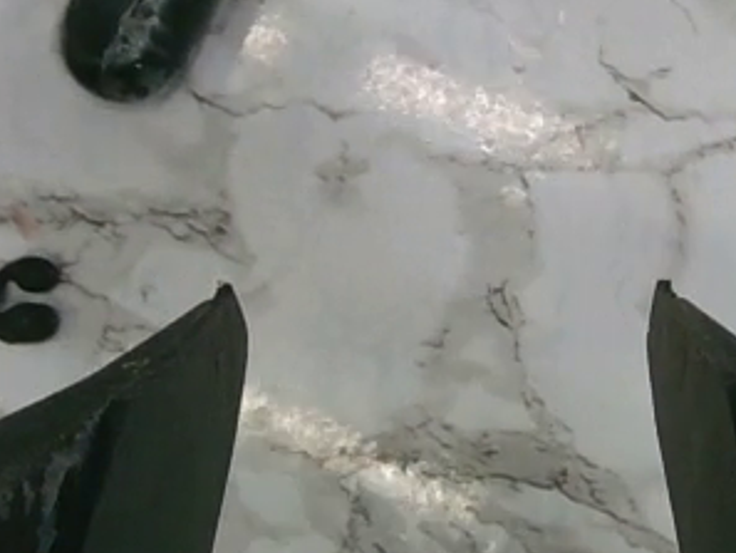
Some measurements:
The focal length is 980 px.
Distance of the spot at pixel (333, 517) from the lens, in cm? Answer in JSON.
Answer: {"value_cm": 28.3}
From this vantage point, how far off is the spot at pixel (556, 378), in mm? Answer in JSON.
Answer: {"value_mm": 265}
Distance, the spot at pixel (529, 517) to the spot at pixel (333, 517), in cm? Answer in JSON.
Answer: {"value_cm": 5.6}
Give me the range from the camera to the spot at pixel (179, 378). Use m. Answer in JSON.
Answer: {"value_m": 0.124}
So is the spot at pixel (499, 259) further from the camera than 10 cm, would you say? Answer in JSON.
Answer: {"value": true}
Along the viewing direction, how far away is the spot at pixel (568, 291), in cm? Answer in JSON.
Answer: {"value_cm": 26.4}
